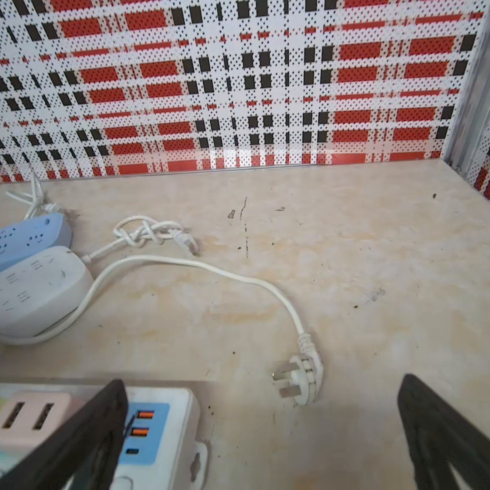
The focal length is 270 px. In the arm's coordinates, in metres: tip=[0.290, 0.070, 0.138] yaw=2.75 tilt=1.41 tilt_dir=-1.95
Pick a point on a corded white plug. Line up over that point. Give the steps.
Corded white plug: pixel (304, 373)
Spot straight below the gripper: below the image
Gap right in the image ≈ 0.028 m
Gap up in the image ≈ 0.063 m
Image right, in the arm's axes = (cos(yaw), sin(yaw)) = (cos(2.75), sin(2.75)) = (-0.924, 0.382)
Image up, in the arm's axes = (-sin(yaw), cos(yaw)) = (-0.382, -0.924)
Move = gap right * image right + gap up * image up = 0.028 * (-0.924, 0.382) + 0.063 * (-0.382, -0.924) = (-0.050, -0.048) m
New position = tip + move = (0.290, 0.070) + (-0.050, -0.048) = (0.240, 0.022) m
Distance to move = sqrt((-0.050)^2 + (-0.048)^2) = 0.069 m
Lined up before the move (within 0.02 m)? 0.069 >= 0.02, so no
